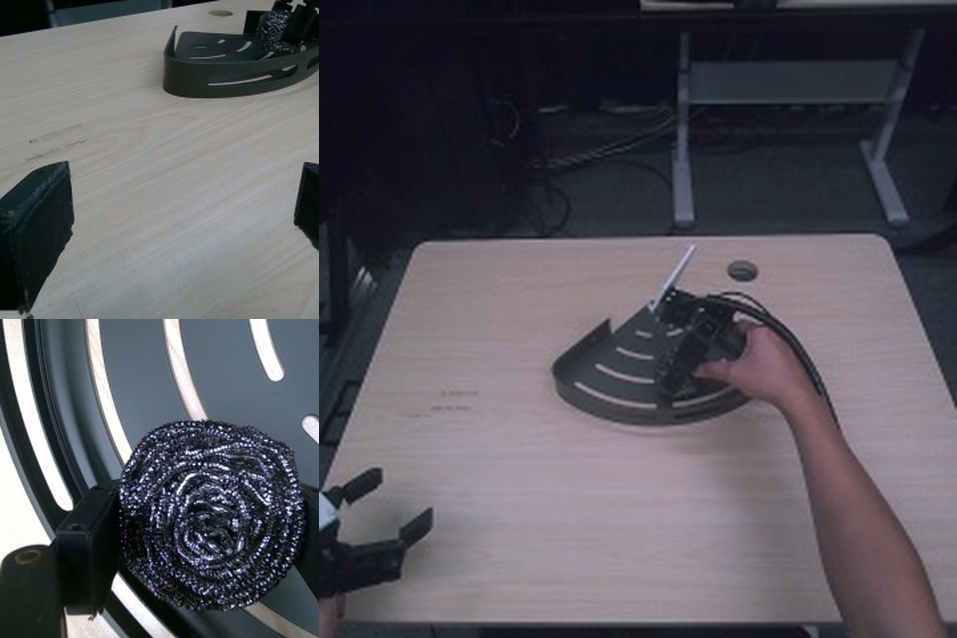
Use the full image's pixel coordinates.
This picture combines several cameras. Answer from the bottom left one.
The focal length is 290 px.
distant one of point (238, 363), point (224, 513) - Point (238, 363)
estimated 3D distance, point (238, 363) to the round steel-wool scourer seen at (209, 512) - 0.10m
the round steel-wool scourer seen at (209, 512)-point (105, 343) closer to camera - The round steel-wool scourer seen at (209, 512)
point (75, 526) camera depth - 0.07m
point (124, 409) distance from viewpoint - 0.15m
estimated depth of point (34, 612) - 0.05m
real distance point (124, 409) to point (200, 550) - 0.10m
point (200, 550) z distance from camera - 0.07m
